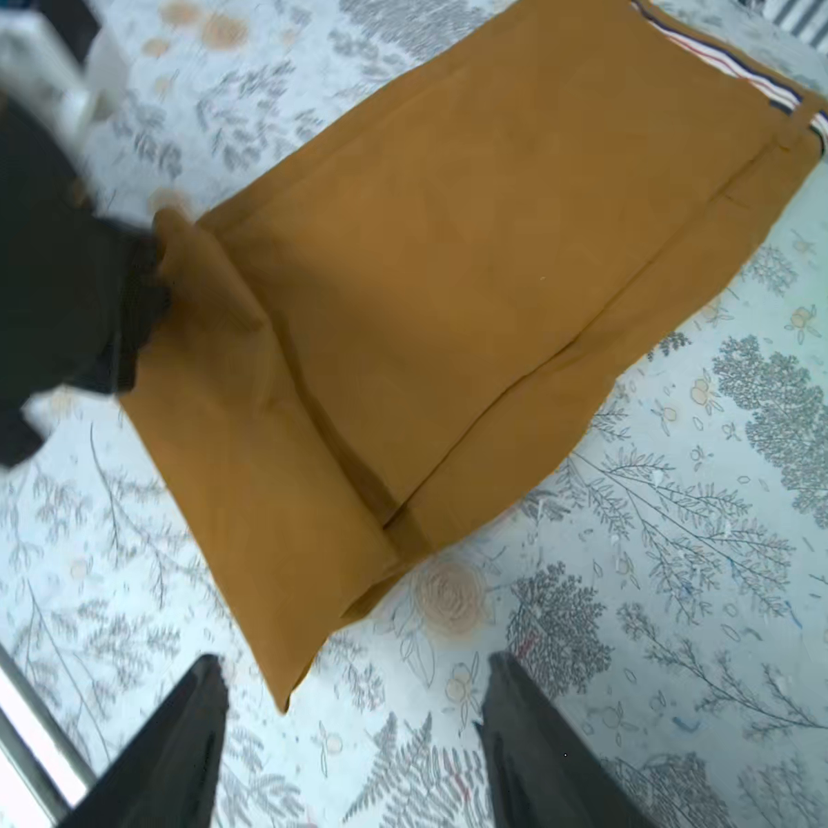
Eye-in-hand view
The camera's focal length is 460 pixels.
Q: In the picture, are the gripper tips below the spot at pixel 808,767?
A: No.
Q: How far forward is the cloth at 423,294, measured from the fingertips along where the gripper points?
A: About 22.8 cm along the axis.
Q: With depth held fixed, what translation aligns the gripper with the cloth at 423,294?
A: Shift 4.2 cm right and 2.0 cm up.
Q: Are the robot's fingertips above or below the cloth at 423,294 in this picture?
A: In the picture, the robot's fingertips are below the cloth at 423,294.
